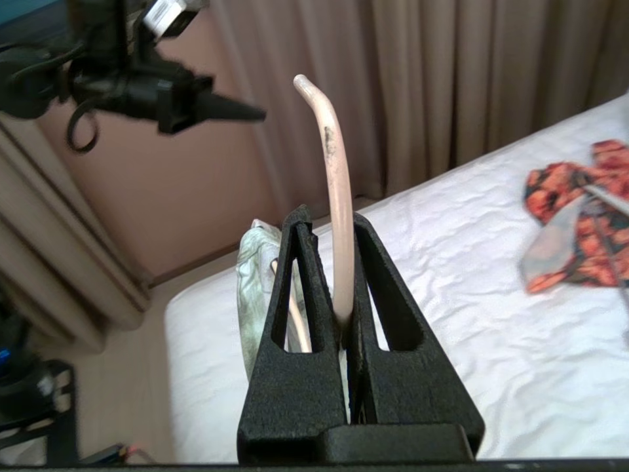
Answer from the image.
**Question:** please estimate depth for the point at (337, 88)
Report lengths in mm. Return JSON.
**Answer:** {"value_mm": 1800}

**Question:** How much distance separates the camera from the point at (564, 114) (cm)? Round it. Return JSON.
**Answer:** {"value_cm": 195}

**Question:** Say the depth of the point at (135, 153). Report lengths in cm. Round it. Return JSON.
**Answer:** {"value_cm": 165}

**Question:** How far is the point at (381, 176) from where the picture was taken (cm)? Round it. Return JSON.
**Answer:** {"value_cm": 212}

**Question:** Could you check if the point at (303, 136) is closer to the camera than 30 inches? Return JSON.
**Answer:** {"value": false}

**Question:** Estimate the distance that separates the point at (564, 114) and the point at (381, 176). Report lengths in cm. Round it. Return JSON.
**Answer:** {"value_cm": 86}

